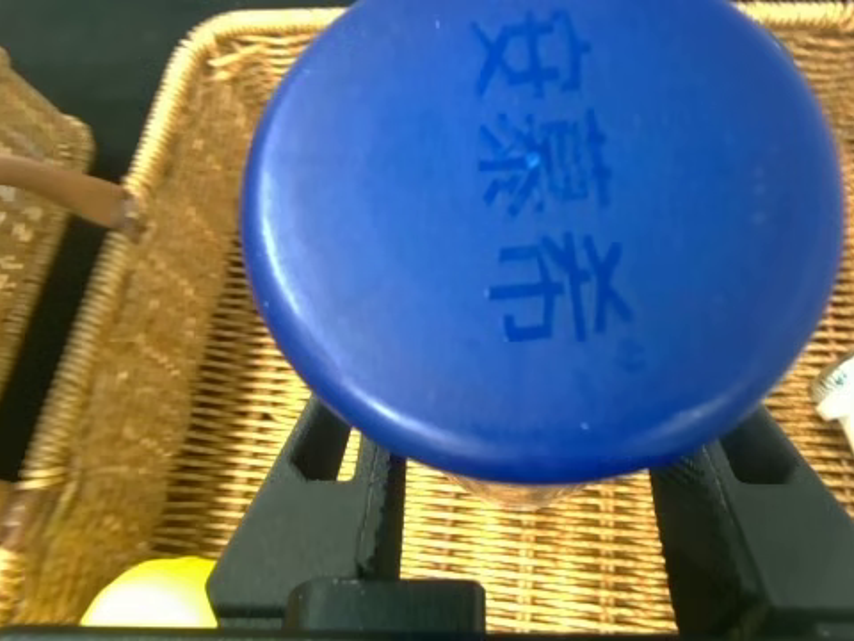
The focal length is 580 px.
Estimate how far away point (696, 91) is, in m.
0.060
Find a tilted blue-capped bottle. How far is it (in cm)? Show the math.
Position in the image: (543, 232)
Edges: (242, 243), (840, 243)
Size in the image = 840 − 242 = 598 px
Real size ≈ 6.2 cm
Depth = focal length × real size ÷ size in the image = 580 × 6.2 ÷ 598 = 6.0 cm
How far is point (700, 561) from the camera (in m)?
0.080
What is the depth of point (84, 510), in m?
0.190
